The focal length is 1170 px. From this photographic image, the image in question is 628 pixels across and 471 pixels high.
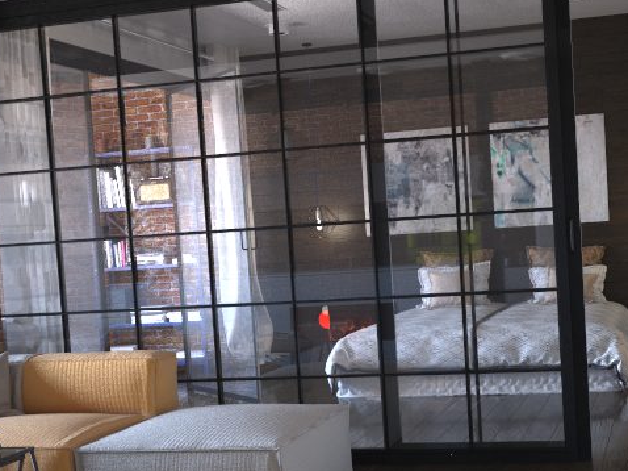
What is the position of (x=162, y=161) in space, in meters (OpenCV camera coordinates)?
(-0.77, -0.37, 5.95)

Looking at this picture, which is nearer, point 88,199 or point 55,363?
point 55,363

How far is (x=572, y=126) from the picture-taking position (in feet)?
17.7

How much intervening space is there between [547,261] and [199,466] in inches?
76.5

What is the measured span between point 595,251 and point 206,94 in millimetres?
4557

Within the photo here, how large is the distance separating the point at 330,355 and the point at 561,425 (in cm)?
117

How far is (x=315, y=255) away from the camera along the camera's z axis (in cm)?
573

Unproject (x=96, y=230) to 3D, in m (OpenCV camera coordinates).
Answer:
(-1.13, -0.02, 6.08)

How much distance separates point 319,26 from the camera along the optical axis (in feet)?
18.7

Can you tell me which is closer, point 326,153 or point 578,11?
point 326,153

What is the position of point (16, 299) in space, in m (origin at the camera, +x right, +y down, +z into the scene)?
(-1.58, 0.34, 6.23)

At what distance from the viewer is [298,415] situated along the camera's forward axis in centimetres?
499

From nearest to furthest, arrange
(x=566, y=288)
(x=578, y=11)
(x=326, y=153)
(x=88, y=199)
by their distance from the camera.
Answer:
(x=566, y=288)
(x=326, y=153)
(x=88, y=199)
(x=578, y=11)

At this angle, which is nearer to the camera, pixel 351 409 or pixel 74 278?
pixel 351 409

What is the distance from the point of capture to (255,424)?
474cm

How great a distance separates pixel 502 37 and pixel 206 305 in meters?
1.95

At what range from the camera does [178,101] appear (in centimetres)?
593

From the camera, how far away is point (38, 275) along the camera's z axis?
619 cm

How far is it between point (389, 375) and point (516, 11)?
181cm

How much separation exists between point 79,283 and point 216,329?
80 centimetres

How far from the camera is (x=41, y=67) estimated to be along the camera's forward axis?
20.1 feet

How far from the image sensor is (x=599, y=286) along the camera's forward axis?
915 cm

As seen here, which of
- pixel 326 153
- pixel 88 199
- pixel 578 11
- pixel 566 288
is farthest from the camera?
pixel 578 11
